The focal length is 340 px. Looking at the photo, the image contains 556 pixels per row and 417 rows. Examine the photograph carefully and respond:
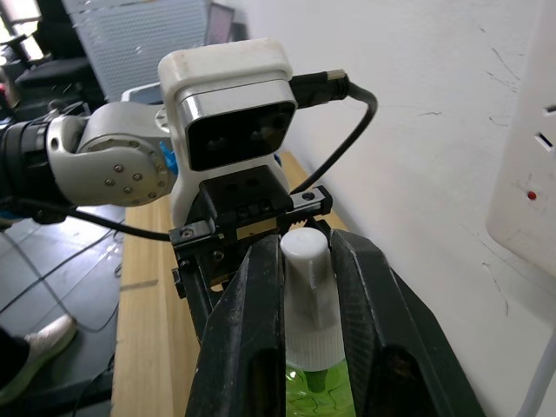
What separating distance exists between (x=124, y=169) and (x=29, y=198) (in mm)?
60

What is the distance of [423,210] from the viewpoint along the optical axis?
1.029 ft

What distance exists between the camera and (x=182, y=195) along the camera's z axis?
6.93 inches

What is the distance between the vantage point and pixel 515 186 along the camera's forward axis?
0.531ft

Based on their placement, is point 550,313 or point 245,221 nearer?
point 245,221

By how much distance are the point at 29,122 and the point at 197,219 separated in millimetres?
131

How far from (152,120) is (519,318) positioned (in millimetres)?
286

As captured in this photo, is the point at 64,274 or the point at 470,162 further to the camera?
the point at 64,274

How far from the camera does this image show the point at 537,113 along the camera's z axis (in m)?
0.142

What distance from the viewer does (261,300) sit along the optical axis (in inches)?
2.67

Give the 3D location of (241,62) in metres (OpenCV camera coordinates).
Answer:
(-0.012, -0.052, 0.117)

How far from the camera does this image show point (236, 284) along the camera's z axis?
7.4 cm

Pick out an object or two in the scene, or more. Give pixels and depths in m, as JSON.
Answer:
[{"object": "white cap", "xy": [304, 278], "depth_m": 0.095}]

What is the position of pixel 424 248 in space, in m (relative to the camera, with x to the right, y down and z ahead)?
(0.143, 0.038, 0.327)

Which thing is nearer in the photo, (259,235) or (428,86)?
(259,235)

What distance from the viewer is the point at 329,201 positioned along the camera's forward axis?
0.564 feet

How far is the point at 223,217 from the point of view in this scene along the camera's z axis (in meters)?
0.150

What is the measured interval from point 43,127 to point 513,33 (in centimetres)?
28.2
